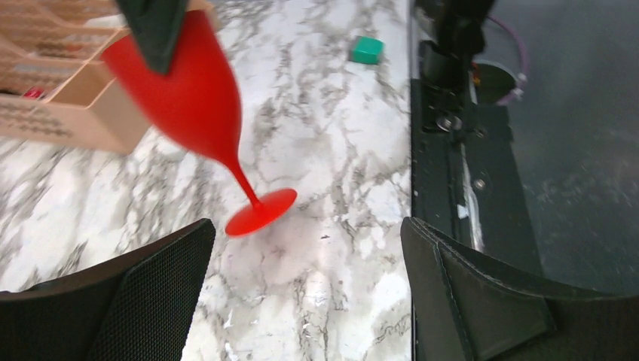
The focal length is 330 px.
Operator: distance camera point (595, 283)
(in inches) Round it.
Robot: 12in.
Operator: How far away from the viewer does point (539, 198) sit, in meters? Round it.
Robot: About 0.36m from the camera.
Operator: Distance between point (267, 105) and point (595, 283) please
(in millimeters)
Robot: Somewhere around 445mm.
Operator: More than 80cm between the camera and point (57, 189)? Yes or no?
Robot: no
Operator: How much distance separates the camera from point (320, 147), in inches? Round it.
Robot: It's 17in away.
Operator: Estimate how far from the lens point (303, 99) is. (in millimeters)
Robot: Somewhere near 491mm.
